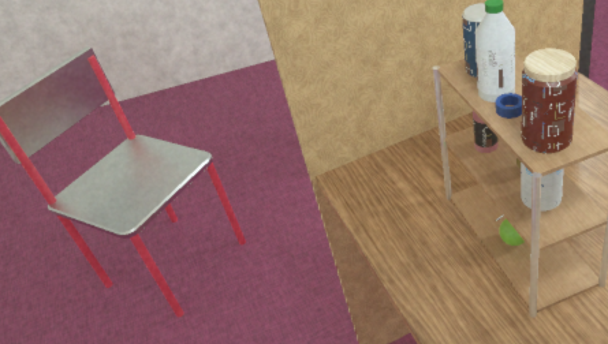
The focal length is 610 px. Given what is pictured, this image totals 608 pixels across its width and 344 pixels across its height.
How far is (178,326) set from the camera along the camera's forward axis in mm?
2318

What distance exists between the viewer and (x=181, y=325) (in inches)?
91.32

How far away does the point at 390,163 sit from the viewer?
1.50 m

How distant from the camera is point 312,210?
262.4cm

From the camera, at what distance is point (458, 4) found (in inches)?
54.51

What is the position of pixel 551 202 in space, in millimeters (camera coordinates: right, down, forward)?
(431, 53, 1007)

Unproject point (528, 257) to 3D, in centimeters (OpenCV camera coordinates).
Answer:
(45.0, 17.1, 116.7)

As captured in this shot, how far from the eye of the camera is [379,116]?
4.889 feet

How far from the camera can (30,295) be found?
2.63 metres

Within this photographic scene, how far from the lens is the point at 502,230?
118.3 centimetres

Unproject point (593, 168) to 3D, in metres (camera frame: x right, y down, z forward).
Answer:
(0.670, -0.009, 1.319)

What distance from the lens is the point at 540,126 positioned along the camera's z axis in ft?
2.81
